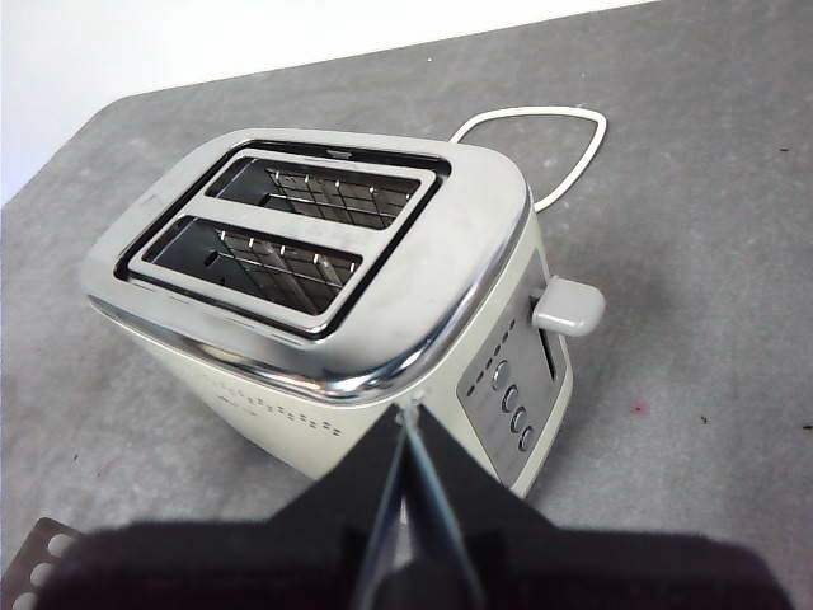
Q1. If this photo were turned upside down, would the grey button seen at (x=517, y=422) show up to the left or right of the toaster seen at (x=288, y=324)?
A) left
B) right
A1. A) left

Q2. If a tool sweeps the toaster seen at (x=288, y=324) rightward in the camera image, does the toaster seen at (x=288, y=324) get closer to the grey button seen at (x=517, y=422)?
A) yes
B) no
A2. A) yes

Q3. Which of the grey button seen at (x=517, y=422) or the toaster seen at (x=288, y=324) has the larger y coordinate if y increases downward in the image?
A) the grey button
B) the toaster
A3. A) the grey button

